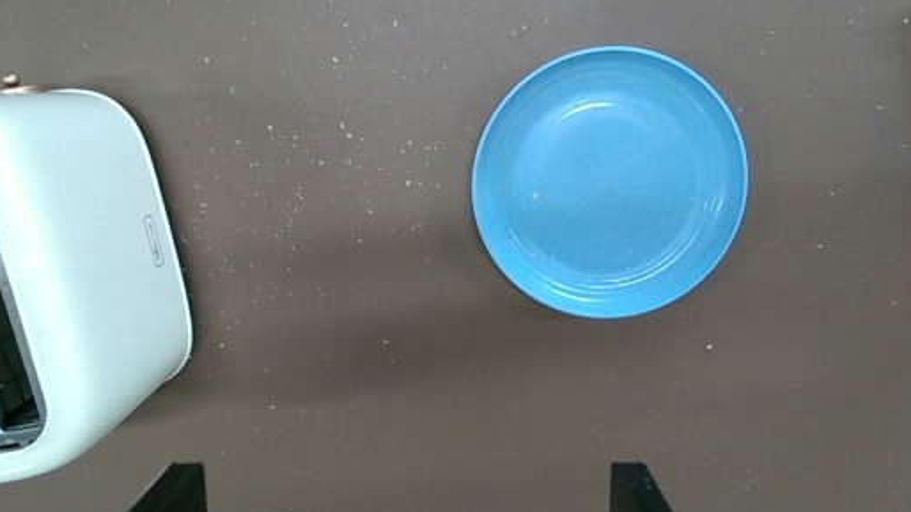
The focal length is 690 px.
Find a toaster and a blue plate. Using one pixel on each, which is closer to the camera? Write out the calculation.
Toaster: at (20, 197), depth ≈ 36.5 cm
Blue plate: at (612, 167), depth ≈ 50.9 cm
Compare the depths: 36.5 < 50.9
Closer to the camera: toaster
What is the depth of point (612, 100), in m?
0.498
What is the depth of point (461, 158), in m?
0.516
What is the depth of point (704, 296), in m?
0.535
